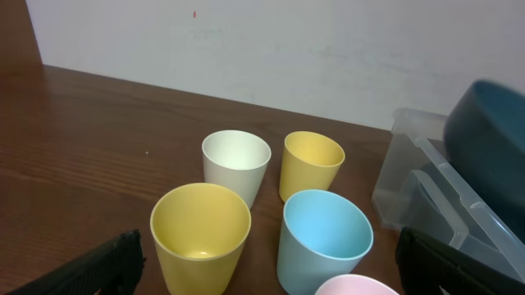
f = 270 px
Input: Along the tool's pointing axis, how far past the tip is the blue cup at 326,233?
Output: About 13.4 cm
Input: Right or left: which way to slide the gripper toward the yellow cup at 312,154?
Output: Right
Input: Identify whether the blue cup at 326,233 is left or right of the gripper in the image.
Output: Right
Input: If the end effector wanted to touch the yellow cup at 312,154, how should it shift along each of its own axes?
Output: 6.6 cm right, then 9.3 cm down, then 24.8 cm forward
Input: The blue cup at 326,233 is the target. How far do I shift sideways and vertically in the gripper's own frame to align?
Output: 6.4 cm right, then 12.6 cm down
